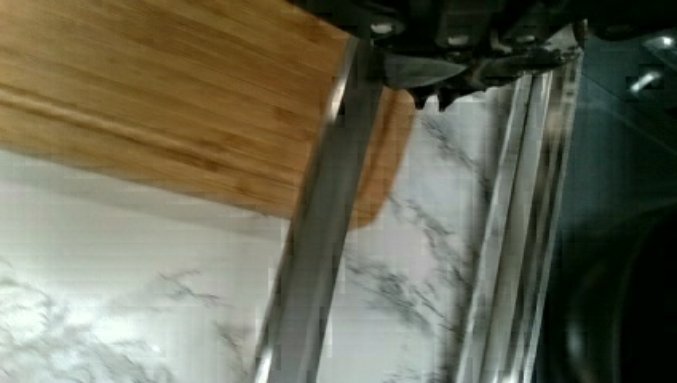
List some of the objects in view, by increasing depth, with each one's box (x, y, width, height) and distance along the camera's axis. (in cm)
black pan: [544, 206, 133, 177], 24.6 cm
wooden cutting board: [0, 0, 414, 223], 24.9 cm
black stove: [533, 30, 144, 353], 35.5 cm

